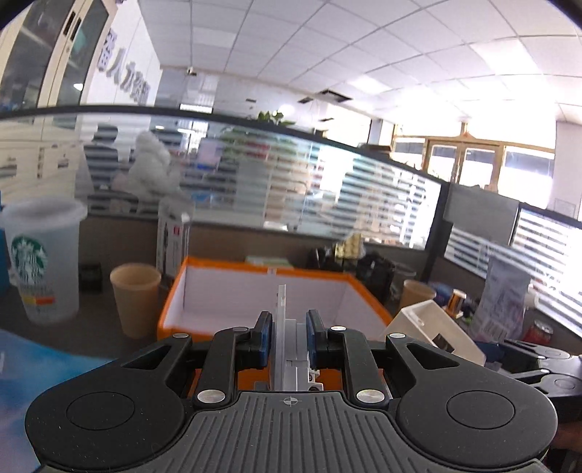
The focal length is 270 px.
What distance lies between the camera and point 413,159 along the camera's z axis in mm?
4809

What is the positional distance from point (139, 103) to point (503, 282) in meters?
4.278

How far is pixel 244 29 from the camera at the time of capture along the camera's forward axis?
2.338 m

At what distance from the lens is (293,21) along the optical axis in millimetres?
2062

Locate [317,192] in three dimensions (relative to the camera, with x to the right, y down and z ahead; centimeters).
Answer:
(5.5, -12.7, 58.1)

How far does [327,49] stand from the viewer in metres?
2.621

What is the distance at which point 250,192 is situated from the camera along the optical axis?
0.537 metres

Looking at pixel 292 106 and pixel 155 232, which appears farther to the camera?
pixel 292 106

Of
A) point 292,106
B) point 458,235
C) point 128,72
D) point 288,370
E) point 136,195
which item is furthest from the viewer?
point 292,106

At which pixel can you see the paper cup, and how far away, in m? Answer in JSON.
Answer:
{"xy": [136, 298], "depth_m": 0.311}

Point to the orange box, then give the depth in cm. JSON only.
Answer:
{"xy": [349, 287], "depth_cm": 47.1}

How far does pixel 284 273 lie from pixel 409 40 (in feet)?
9.292

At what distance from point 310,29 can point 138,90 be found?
2.363m

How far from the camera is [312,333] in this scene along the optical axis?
10.2cm

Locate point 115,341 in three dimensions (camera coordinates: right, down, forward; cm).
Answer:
(-25.6, 13.1, 31.7)

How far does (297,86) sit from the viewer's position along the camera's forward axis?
435.6 cm

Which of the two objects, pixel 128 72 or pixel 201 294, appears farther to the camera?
pixel 128 72

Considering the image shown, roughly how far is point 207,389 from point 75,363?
13.10 inches

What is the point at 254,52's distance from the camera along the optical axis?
303.9 centimetres
